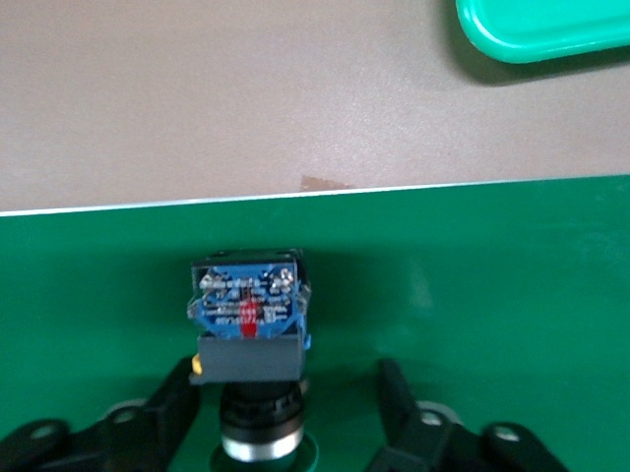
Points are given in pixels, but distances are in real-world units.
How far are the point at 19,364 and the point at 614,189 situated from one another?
0.771 ft

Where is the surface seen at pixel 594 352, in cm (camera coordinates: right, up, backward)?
(10.3, -4.3, -14.0)

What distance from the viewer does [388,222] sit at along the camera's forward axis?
0.139 meters

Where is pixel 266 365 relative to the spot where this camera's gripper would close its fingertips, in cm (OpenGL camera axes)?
(-0.6, 1.9, 4.2)

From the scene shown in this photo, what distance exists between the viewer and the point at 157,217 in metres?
0.143

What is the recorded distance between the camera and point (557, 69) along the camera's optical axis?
0.200m

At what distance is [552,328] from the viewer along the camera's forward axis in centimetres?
14.0

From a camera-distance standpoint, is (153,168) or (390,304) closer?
(390,304)

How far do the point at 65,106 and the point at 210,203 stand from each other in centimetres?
14.0

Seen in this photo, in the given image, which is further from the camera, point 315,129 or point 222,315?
point 315,129

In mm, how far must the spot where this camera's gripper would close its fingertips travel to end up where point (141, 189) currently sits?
135

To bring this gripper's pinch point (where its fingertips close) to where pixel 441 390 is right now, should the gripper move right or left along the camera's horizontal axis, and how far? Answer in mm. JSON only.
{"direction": "right", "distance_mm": 58}

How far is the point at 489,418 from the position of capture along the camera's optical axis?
0.472 feet

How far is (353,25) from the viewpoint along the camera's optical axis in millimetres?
203

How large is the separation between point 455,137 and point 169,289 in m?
0.162

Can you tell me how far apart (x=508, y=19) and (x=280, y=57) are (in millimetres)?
121

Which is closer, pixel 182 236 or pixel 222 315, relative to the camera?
pixel 222 315

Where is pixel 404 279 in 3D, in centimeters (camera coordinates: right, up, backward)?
(3.2, -1.6, -14.1)

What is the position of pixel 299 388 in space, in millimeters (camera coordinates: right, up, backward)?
(-6, -54, -136)

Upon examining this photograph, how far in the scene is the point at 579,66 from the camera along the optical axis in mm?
199

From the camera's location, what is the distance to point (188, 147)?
8.38 inches

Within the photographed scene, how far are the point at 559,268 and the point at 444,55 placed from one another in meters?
0.128

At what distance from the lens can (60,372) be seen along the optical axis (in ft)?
0.492

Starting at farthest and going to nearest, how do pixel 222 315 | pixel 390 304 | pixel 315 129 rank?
pixel 315 129, pixel 390 304, pixel 222 315

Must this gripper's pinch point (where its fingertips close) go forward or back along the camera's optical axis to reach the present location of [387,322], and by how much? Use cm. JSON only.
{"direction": "back", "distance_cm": 2.1}

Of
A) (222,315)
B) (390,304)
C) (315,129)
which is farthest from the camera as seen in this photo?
(315,129)

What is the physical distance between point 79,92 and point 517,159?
246mm
